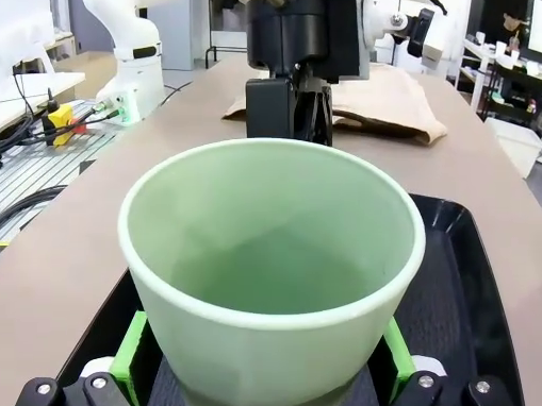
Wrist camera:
**What depth would a depth sensor at the camera report for the pale green cup at 271,264?**
0.149 m

**What depth would a depth sensor at the camera report for the spot at 154,89?**
0.887 m

**What depth would a depth sensor at the camera report for the spot at 147,48?**
0.821 m

**What depth would a depth sensor at the camera report for the spot at 424,371?**
0.095 m

**What depth would a depth sensor at the camera report for the spot at 299,147?**
0.126 m

**What depth would a depth sensor at the camera report for the spot at 308,116?**
0.269 m

